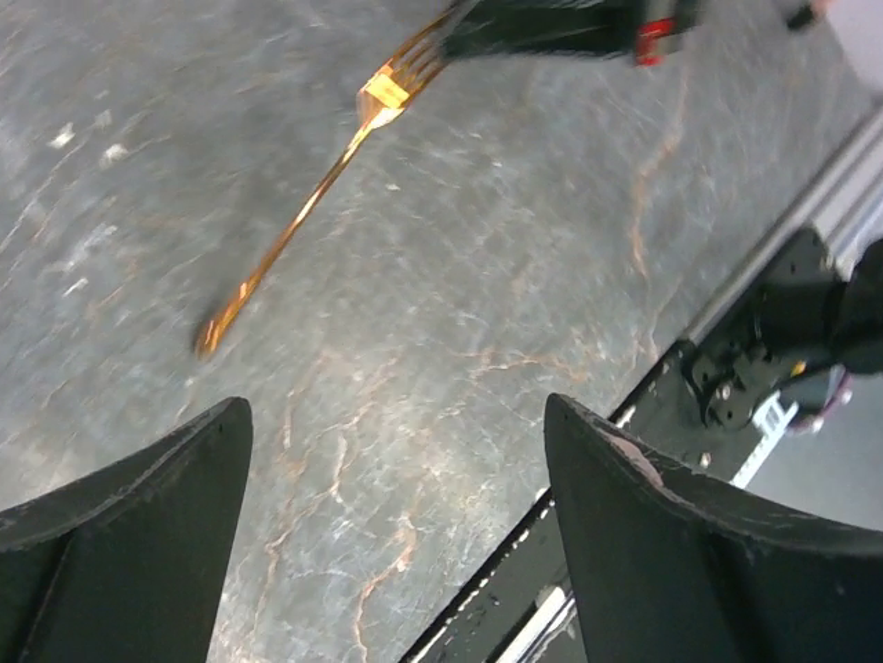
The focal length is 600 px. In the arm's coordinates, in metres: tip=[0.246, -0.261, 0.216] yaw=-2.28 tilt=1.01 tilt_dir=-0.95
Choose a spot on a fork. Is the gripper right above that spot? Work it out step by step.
Fork: pixel (415, 65)
Spot straight below the gripper: (271, 394)
Gap right in the picture: about 0.045 m
Gap up in the picture: about 0.148 m
Picture right, in the arm's axes = (cos(yaw), sin(yaw)) = (cos(-2.28), sin(-2.28)) = (-0.651, -0.759)
Picture up, in the arm's axes = (-sin(yaw), cos(yaw)) = (0.759, -0.651)
Move = gap right * picture right + gap up * picture up = 0.045 * (-0.651, -0.759) + 0.148 * (0.759, -0.651) = (0.083, -0.131) m
Target = tip + move = (0.246, -0.261) + (0.083, -0.131) = (0.329, -0.392) m
Length of the move = sqrt(0.083^2 + (-0.131)^2) = 0.155 m
Lined up (within 0.02 m)? 0.155 >= 0.02, so no
